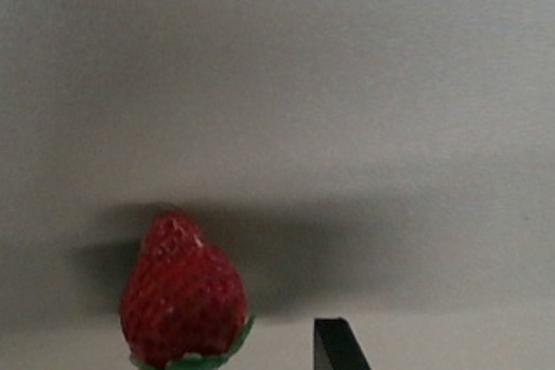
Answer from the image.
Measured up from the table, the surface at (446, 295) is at 0 mm.
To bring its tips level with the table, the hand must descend 16 mm.
